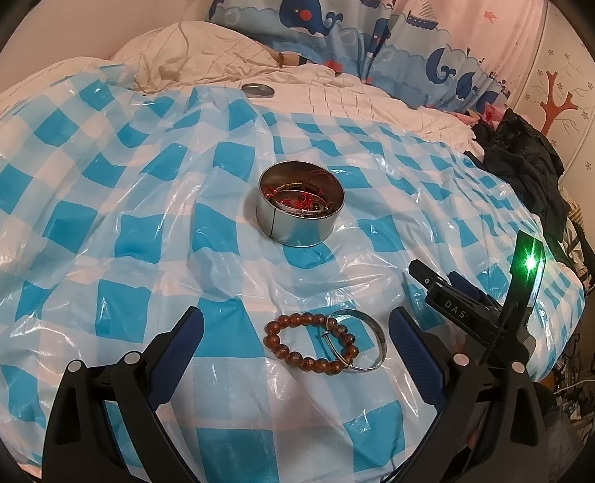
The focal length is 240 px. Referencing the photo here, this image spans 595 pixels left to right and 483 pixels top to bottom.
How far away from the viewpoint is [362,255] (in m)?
0.265

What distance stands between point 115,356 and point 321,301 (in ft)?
0.636

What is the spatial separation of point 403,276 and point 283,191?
0.177m

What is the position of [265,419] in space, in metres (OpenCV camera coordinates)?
(-0.022, 0.122, 0.127)

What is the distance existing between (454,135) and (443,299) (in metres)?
0.953

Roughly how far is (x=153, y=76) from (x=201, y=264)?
0.637 m

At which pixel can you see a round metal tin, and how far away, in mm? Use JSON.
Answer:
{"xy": [297, 225], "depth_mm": 241}

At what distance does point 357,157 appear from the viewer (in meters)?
0.399

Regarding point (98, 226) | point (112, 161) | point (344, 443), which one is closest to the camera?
point (344, 443)

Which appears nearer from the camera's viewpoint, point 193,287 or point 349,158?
point 193,287

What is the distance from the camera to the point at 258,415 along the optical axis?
0.420 feet

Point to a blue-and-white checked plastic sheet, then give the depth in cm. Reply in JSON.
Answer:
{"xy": [144, 232], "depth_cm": 21.6}

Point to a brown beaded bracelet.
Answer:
(276, 345)

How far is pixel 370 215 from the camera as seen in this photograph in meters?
0.313

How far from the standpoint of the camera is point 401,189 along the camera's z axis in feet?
1.230

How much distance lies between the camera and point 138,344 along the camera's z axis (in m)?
0.134

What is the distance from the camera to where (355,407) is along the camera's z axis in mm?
146

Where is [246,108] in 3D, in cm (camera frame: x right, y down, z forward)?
(-8.1, -21.2, 32.6)

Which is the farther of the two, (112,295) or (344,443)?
(112,295)

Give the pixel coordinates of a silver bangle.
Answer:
(377, 335)

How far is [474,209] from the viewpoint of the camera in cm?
38.6
